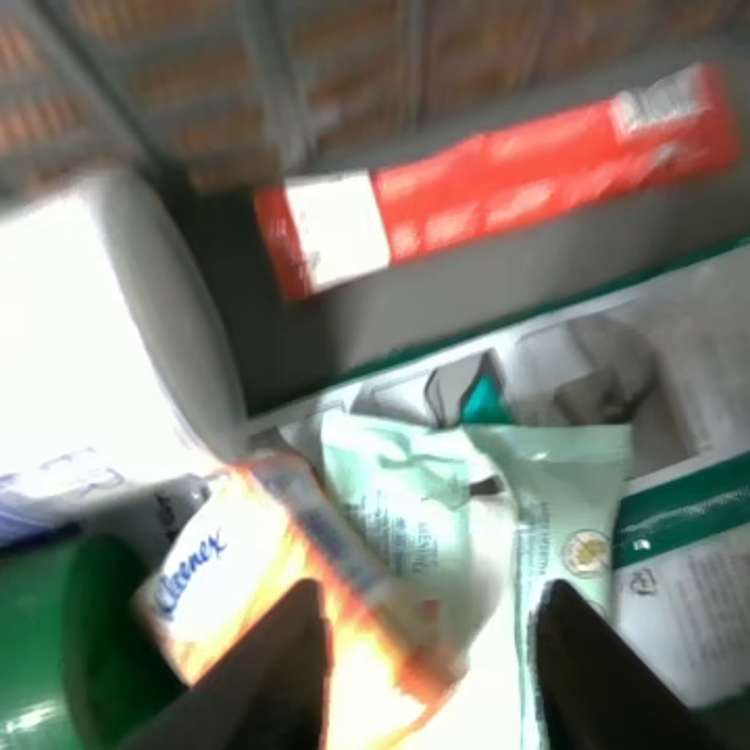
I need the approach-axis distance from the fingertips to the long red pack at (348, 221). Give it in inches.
about 5.3 inches
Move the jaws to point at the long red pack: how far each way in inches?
left: 0.9 inches, up: 0.9 inches
